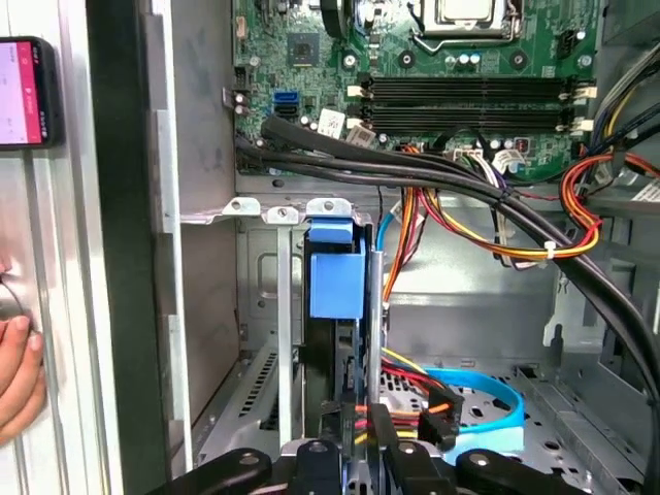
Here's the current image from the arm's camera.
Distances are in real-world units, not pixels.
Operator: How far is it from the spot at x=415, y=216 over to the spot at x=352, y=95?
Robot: Approximately 3.7 in
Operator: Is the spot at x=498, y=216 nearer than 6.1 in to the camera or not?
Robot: No
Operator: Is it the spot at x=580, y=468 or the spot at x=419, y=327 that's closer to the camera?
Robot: The spot at x=580, y=468
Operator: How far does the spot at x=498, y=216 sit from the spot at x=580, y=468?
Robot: Approximately 5.6 in
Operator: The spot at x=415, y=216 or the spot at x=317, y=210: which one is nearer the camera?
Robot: The spot at x=317, y=210
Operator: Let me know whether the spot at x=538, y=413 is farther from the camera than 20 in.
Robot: No
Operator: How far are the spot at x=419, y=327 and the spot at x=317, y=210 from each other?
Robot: Approximately 7.8 in
